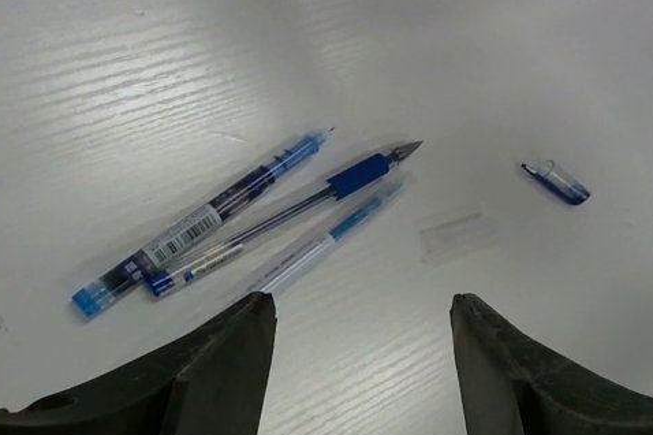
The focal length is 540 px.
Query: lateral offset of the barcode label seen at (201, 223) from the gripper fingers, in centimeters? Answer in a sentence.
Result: The sideways correction needed to align the end effector with the barcode label seen at (201, 223) is 6 centimeters left.
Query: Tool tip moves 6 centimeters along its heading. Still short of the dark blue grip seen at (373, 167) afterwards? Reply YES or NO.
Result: YES
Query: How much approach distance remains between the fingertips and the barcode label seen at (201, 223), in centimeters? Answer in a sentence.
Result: The gripper's remaining advance to be level with the barcode label seen at (201, 223) is 5 centimeters.
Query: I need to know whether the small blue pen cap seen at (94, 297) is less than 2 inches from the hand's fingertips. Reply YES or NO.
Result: NO
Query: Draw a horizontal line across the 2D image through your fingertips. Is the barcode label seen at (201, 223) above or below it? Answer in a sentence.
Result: The barcode label seen at (201, 223) appears above the fingertips in the 2D image.
